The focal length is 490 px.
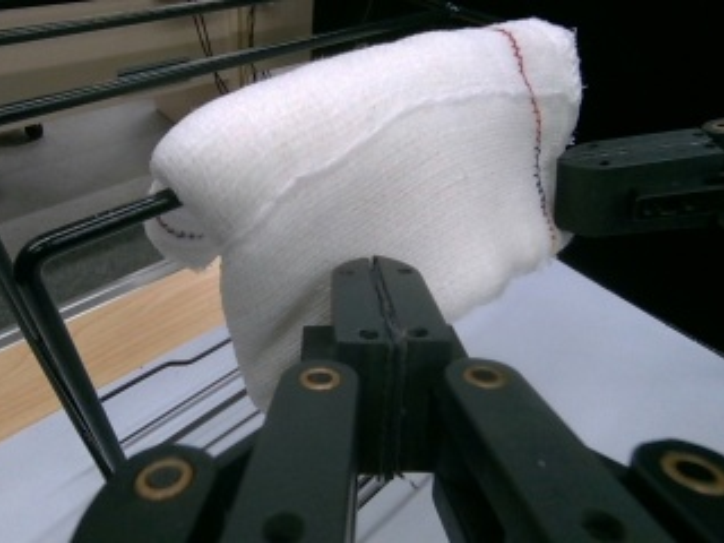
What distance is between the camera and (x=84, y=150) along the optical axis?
1618 mm

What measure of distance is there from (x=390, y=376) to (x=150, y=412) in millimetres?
310

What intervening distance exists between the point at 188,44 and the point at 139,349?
1208 mm

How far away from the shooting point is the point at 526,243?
154 millimetres

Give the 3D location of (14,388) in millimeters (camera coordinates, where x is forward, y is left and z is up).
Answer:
(344, 261, -88)

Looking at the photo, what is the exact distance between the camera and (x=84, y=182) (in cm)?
149.4

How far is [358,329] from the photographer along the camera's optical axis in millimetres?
79

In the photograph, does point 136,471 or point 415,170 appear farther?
point 415,170

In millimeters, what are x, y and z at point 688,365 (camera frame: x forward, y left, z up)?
(448, -281, -81)

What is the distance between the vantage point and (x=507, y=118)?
0.141 metres

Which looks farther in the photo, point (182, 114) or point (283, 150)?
point (182, 114)

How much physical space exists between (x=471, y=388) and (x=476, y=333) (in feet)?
1.260

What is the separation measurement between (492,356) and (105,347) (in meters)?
0.320

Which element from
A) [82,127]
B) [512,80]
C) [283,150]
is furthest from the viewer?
[82,127]

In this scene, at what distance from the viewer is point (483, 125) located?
5.38 inches

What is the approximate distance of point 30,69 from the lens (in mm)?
1065

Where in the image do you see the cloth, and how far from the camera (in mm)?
[383, 148], 122 mm

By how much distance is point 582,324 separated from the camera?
1.533ft
